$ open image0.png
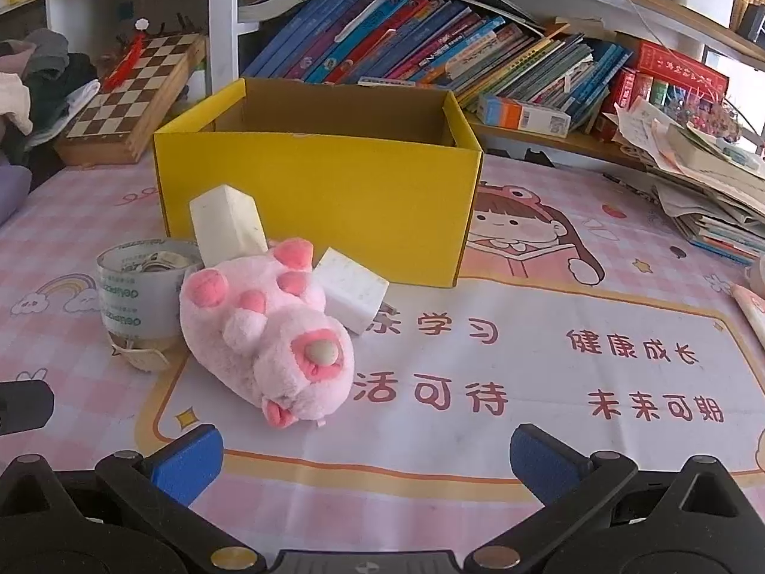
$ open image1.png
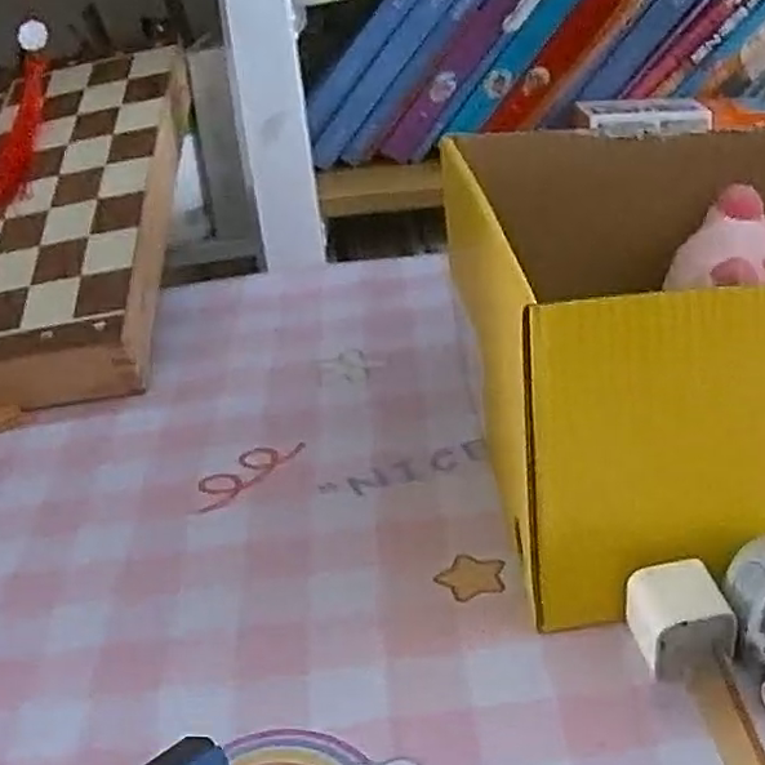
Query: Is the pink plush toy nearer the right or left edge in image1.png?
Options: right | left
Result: right
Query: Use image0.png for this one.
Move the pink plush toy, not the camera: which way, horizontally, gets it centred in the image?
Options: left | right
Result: right
